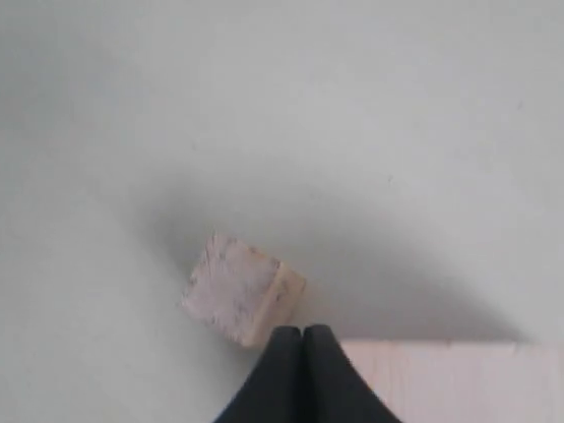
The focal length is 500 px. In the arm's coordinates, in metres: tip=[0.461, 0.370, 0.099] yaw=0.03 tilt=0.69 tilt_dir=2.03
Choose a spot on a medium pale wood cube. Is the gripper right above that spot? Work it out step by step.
Medium pale wood cube: pixel (244, 294)
Spot straight below the gripper: (380, 363)
Error right in the image ≈ -0.053 m
Error up in the image ≈ 0.029 m
Image right, in the arm's axes = (cos(yaw), sin(yaw)) = (cos(0.03), sin(0.03)) = (1.000, 0.030)
Image up, in the arm's axes = (-sin(yaw), cos(yaw)) = (-0.030, 1.000)
Move = error right × image right + error up × image up = -0.053 × (1.000, 0.030) + 0.029 × (-0.030, 1.000) = (-0.054, 0.027) m
Target = tip + move = (0.461, 0.370) + (-0.054, 0.027) = (0.407, 0.397) m
Distance to move = √((-0.054)² + 0.027²) = 0.060 m
Lined up (within 0.02 m)? 0.060 ≥ 0.02, so no
